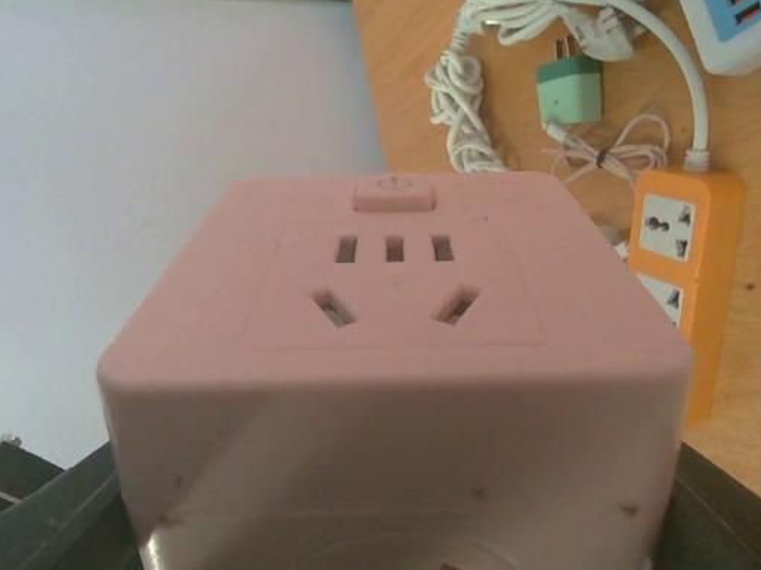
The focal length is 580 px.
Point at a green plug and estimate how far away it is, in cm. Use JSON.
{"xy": [571, 80], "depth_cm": 39.0}
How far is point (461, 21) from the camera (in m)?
0.48
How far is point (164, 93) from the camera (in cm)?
68.5
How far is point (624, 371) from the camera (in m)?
0.06
